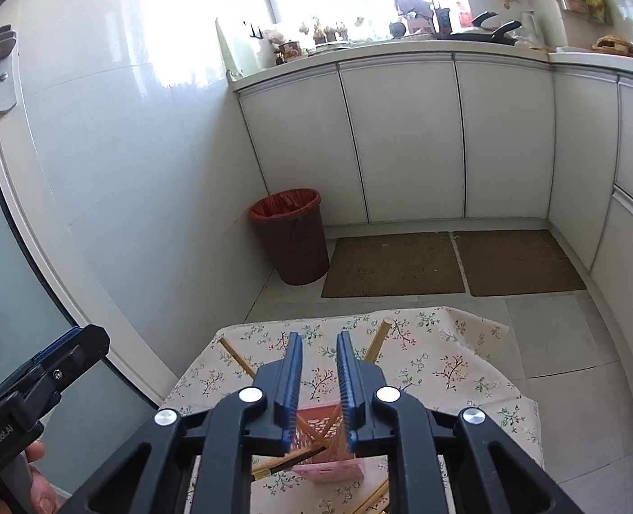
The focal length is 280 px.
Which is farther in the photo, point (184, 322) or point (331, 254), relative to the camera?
point (331, 254)

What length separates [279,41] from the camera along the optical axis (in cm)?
119.0

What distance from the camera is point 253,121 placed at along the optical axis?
99.1 cm

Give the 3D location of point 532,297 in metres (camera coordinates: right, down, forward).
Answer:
(0.709, 0.121, 0.705)

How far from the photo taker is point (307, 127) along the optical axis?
0.966 m

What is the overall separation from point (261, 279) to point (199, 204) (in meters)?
0.425

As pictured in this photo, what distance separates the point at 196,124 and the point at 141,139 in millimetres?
234

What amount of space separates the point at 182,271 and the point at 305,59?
2.628ft

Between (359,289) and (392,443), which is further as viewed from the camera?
(359,289)

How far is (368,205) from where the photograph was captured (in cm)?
110.7

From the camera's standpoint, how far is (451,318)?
0.443 metres

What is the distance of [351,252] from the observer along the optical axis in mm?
1153

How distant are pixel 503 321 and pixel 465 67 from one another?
0.842m

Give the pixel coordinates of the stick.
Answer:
(377,340)

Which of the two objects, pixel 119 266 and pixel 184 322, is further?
pixel 184 322

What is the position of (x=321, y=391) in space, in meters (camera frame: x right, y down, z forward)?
(0.007, 0.203, 0.386)

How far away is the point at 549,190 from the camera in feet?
2.688

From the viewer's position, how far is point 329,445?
261mm
